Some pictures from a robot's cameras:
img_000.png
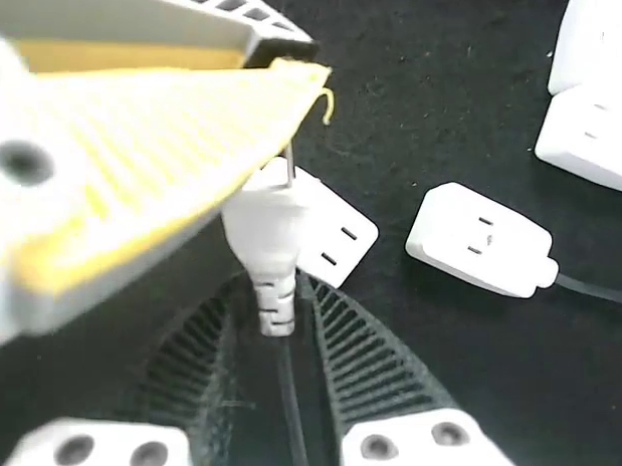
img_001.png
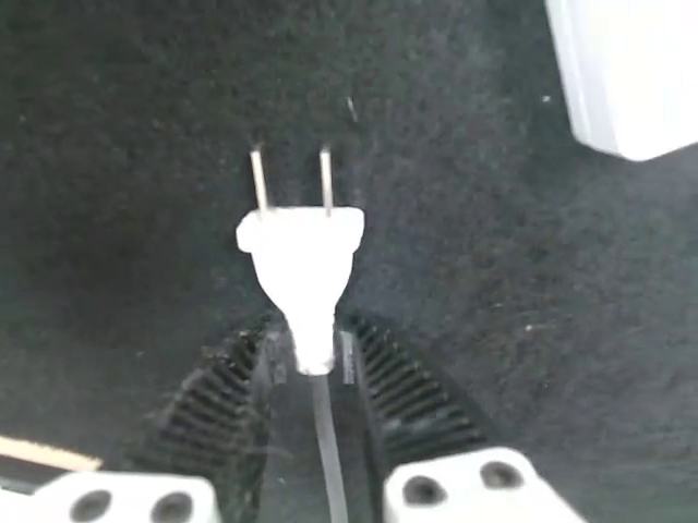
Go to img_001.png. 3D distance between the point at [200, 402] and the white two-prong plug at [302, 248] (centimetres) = 4
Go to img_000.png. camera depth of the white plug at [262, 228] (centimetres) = 11
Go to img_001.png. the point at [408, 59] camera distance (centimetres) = 9
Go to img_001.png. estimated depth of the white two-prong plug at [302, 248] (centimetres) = 10
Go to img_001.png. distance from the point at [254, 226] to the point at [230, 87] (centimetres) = 3
